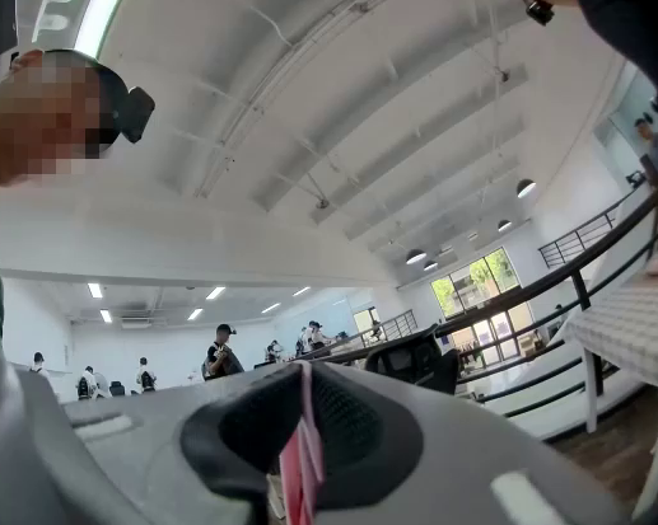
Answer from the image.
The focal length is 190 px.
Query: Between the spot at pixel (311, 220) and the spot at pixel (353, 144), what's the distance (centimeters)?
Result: 208.8 cm
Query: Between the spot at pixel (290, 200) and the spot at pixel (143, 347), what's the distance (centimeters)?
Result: 703.1 cm
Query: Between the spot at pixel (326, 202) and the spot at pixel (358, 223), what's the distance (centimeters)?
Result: 310.7 cm
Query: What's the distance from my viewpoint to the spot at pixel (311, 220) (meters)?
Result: 4.679 m
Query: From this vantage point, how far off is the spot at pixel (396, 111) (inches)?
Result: 105.4 in
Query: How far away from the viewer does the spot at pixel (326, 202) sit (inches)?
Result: 109.8 in
